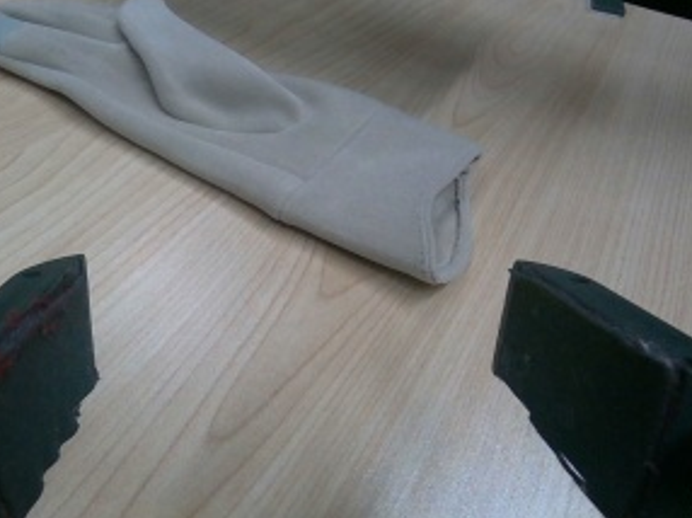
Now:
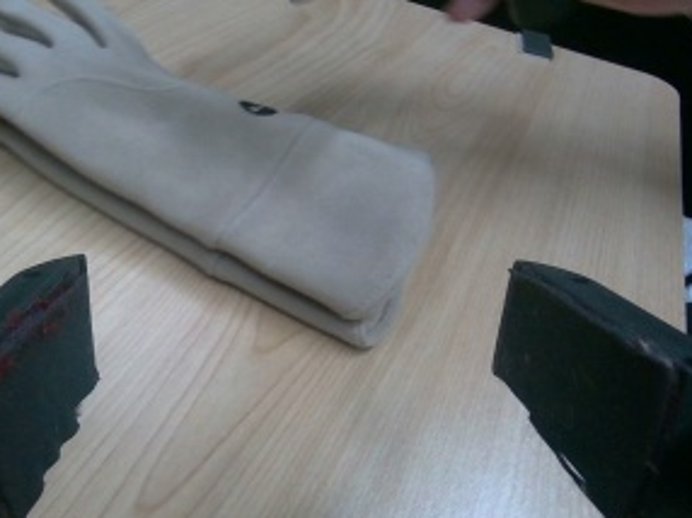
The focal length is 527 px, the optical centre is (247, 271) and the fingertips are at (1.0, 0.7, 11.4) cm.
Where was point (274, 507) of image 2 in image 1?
[342, 442]
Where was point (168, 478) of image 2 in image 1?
[238, 410]
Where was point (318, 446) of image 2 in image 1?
[385, 387]
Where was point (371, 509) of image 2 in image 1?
[440, 449]
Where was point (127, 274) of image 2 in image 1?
[193, 219]
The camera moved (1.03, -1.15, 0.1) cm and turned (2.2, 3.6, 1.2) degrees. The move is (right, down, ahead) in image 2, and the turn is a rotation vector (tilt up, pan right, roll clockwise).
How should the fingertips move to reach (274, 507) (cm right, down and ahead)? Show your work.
Match in image 1: (342, 442)
Lens distortion: small
Without the rotation = (342, 442) rotated by (-2.2, -3.6, -1.2) degrees = (313, 461)
Parallax in y = 461 - 507 = -46 px
Pixels from centre = 461 - 271 = 190 px
Depth = (focal length * move down - pixels from centre * move ahead) / parallax = (527 * (-1.15) - 190 * 0.1) / (-46) = (-606.05 - 19) / (-46) = -625.05 / (-46) = 13.6 cm
Right of the camera = (x - centre x) * depth / focal length = (274 - 247) * 13.6 / 527 = 0.7 cm
Down from the camera = (y - centre y) * depth / focal length = (507 - 271) * 13.6 / 527 = 6.1 cm
Offset = (right, down, depth) - fingertips = (0.7, 6.1, 13.6) - (1.0, 0.7, 11.4) = (-0.3, 5.4, 2.2) cm
Would closing now pinch that exact spot? no
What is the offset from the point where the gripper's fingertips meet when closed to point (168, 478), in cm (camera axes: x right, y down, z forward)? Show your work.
Match in image 1: (238, 410)
Lens distortion: small
Without the rotation = (238, 410) rotated by (-2.2, -3.6, -1.2) degrees = (208, 433)
Parallax in y = 433 - 478 = -45 px
Pixels from centre = 433 - 271 = 162 px
Depth = (focal length * move down - pixels from centre * move ahead) / parallax = (527 * (-1.15) - 162 * 0.1) / (-45) = (-606.05 - 16.2) / (-45) = -622.25 / (-45) = 13.8 cm
Right of the camera = (x - centre x) * depth / focal length = (168 - 247) * 13.8 / 527 = -2.1 cm
Down from the camera = (y - centre y) * depth / focal length = (478 - 271) * 13.8 / 527 = 5.4 cm
Offset = (right, down, depth) - fingertips = (-2.1, 5.4, 13.8) - (1.0, 0.7, 11.4) = (-3.1, 4.7, 2.4) cm
Would closing now pinch that exact spot? no
